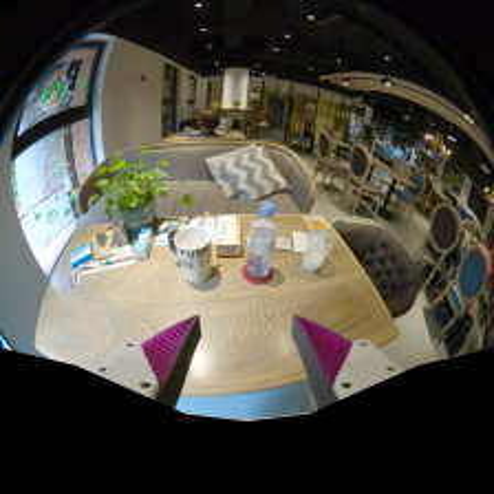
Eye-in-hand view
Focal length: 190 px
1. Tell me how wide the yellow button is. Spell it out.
Not in the image
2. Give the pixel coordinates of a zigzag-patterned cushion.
(248, 170)
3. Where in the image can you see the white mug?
(195, 252)
